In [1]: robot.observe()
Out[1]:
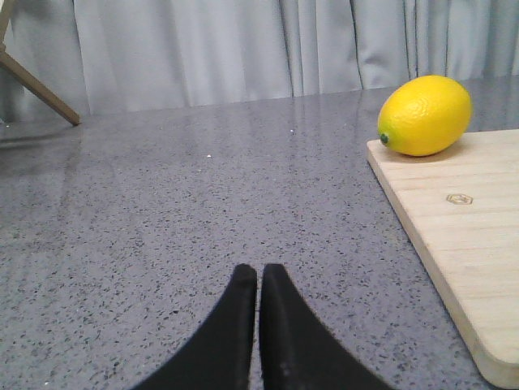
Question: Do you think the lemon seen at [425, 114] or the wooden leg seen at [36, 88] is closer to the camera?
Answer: The lemon

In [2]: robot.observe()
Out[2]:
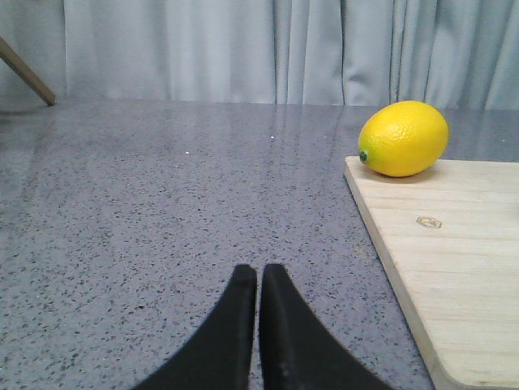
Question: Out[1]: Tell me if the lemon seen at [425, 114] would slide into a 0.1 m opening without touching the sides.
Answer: Yes

